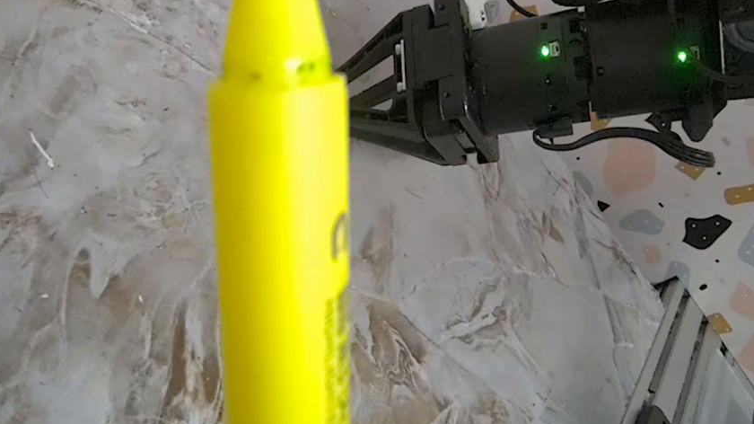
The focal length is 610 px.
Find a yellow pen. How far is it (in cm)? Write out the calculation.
Location: (277, 217)
Endpoints: (214, 235), (347, 234)
Apparent size = √((347 − 214)² + (235 − 234)²) = 133 px
Physical size ≈ 1.4 cm
Depth = focal length × physical size / apparent size = 610 × 1.4 / 133 = 6.4 cm
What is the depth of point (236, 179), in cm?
6.2
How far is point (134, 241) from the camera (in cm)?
27.8
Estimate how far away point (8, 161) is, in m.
0.26
